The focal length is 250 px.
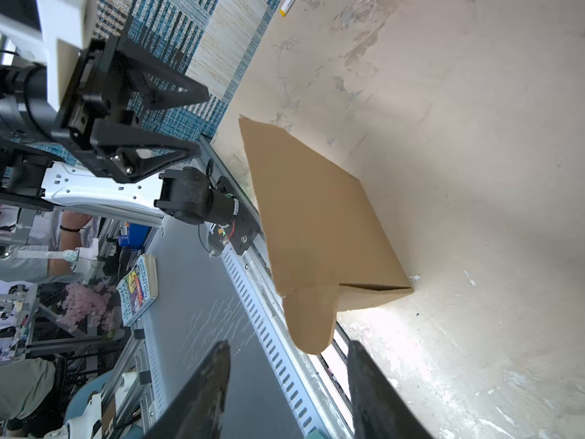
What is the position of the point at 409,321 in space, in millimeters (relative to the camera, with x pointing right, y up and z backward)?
(128, -105, -275)

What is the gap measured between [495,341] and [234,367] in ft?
1.259

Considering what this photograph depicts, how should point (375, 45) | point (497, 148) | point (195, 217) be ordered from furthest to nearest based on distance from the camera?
point (195, 217) → point (375, 45) → point (497, 148)

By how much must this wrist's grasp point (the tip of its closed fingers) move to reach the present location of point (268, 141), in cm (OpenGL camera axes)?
(-1.8, 11.2, -11.8)

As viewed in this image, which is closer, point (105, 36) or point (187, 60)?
point (105, 36)

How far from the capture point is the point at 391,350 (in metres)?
0.282

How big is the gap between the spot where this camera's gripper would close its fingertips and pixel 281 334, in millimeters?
315

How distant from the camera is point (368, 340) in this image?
11.81 inches

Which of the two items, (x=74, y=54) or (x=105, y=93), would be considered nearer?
(x=74, y=54)

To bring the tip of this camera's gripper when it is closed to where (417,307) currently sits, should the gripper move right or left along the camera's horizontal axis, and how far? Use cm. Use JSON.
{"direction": "right", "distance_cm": 13.8}

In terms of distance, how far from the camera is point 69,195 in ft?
1.328

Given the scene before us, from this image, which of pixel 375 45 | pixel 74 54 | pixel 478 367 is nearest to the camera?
pixel 74 54

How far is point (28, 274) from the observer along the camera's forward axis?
1105mm

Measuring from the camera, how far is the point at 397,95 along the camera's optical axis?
33.5cm

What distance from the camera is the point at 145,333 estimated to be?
70.2cm

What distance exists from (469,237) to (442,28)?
24.8 centimetres

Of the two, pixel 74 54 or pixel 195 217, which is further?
pixel 195 217

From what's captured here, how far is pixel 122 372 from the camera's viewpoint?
28.61 inches

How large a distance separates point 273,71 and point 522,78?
1.422 feet

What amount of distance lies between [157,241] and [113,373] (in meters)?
0.404

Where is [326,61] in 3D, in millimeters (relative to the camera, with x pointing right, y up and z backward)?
(59, 263, -436)

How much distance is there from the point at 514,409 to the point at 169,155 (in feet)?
1.210

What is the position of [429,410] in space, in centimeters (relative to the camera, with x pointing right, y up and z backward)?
(13.5, -17.7, -25.0)

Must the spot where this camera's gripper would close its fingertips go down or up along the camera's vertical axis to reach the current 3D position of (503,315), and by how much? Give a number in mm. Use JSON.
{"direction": "down", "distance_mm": 31}

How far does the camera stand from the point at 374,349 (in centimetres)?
29.4

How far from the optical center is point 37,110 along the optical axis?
197 mm

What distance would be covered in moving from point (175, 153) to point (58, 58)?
0.313 feet
